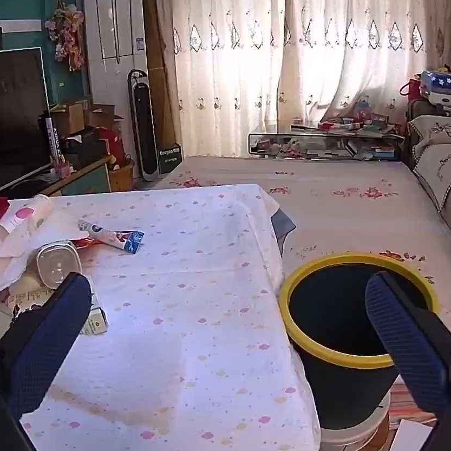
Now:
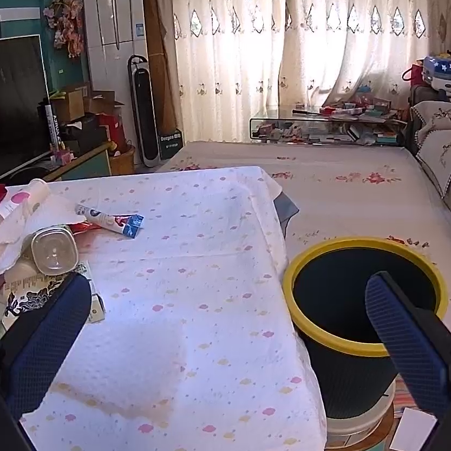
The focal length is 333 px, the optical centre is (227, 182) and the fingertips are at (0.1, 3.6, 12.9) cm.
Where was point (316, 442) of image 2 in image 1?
[309, 449]
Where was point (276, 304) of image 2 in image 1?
[272, 318]
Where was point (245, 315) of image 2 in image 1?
[242, 329]
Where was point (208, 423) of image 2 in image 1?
[206, 430]
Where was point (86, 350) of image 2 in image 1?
[89, 361]
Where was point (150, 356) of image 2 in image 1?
[150, 367]
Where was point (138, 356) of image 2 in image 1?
[139, 367]
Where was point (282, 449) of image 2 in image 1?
out of view
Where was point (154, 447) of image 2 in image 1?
out of view
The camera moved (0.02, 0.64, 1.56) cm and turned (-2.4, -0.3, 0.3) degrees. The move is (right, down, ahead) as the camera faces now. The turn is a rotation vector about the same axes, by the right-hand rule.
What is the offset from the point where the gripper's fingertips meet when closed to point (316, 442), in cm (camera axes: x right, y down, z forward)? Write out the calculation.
Same point in image 1: (309, 449)
Lens distortion: too large to triangulate
Depth ≈ 18.5 cm
Right of the camera ≈ 6.6 cm
Down from the camera ≈ 19.3 cm
From the fingertips = (right, down, depth) - fingertips = (6.6, 19.3, 18.5) - (0.1, 3.6, 12.9) = (6.5, 15.7, 5.6) cm
If I closed now, would that point be between the fingertips? no
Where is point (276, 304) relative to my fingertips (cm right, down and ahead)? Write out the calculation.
Same point in image 1: (272, 318)
Lens distortion: too large to triangulate
Depth ≈ 33.1 cm
Right of the camera ≈ 5.2 cm
Down from the camera ≈ 12.7 cm
From the fingertips = (right, down, depth) - fingertips = (5.2, 12.7, 33.1) - (0.1, 3.6, 12.9) = (5.1, 9.1, 20.2) cm
If I closed now, would that point be between the fingertips? no
